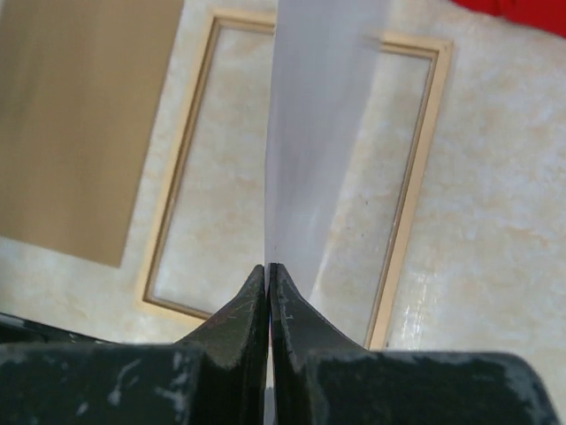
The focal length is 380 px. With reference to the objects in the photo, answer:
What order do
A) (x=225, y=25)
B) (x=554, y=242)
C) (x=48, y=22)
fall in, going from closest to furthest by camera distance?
1. (x=554, y=242)
2. (x=225, y=25)
3. (x=48, y=22)

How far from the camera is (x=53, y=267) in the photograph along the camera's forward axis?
56.0 cm

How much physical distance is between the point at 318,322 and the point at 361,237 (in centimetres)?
42.1

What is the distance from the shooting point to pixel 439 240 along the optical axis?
48.3cm

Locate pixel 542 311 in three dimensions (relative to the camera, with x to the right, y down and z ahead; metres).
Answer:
(0.313, 0.119, 0.459)

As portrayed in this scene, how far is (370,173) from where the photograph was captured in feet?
1.64

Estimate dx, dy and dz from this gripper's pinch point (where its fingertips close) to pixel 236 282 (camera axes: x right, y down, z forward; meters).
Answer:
(-0.058, 0.072, 0.369)

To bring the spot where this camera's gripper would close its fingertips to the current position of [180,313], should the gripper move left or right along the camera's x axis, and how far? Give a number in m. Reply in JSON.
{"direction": "left", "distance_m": 0.134}

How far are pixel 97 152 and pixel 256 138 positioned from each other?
0.787 feet

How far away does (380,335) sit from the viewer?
1.581ft

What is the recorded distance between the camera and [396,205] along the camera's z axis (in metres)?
0.49

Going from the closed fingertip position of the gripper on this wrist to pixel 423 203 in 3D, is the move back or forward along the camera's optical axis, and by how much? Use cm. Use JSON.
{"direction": "forward", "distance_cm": 34.0}

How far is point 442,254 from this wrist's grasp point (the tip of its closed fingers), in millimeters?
392

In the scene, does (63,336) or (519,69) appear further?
(63,336)

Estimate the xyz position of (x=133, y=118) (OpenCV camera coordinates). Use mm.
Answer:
(-219, -137, 555)

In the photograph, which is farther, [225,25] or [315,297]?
[225,25]

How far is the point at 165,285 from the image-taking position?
1.745ft

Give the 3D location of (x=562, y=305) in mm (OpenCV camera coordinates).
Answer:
(335, 112, 456)

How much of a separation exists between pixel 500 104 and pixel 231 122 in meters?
0.35

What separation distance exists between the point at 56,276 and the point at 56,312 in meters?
0.05

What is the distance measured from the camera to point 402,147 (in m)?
0.50

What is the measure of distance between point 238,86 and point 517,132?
36.8 cm

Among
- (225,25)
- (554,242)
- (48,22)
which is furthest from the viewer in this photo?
(48,22)

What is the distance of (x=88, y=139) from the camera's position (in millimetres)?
564

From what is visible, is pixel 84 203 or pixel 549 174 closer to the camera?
pixel 549 174

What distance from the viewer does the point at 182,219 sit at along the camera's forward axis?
0.54m

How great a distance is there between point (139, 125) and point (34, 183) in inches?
7.41
